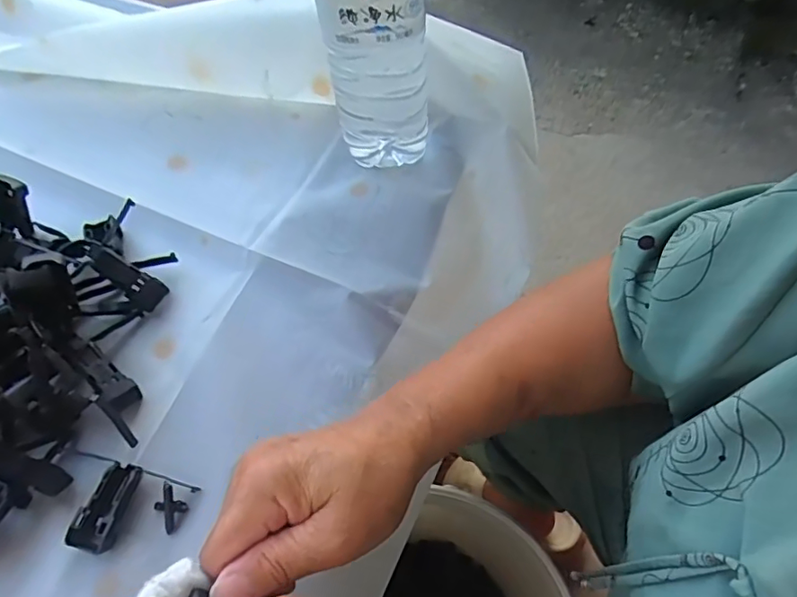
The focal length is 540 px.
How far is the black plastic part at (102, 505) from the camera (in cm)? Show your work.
Endpoints: (120, 463), (84, 551)
Real span ≈ 5.2 cm
Span in the image = √((120 - 84)² + (551 - 463)²) = 95 px
Depth = focal length × real span / span in the image = 540 × 5.2 / 95 = 29.6 cm
